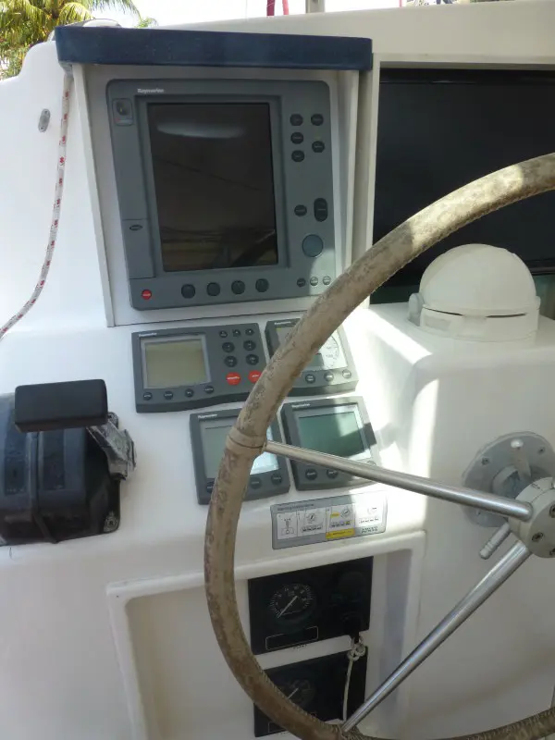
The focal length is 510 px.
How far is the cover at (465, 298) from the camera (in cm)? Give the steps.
Endpoints: (408, 299), (539, 299)
True span ≈ 18.2 cm
Span in pixels = 539 − 408 = 131 px
Depth = focal length × true span / span in pixels = 510 × 18.2 / 131 = 70.9 cm
